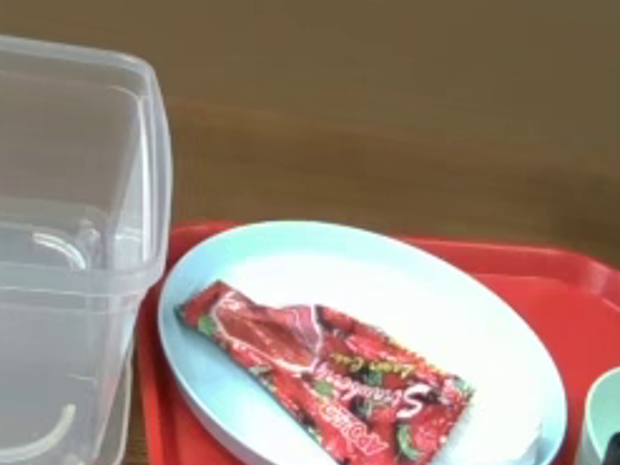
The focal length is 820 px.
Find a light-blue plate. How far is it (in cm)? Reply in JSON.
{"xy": [297, 262], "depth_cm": 43.4}
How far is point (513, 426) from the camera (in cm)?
35.8
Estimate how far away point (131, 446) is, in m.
0.318
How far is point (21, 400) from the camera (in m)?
0.318
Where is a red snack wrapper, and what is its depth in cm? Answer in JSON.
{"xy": [360, 388], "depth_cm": 33.5}
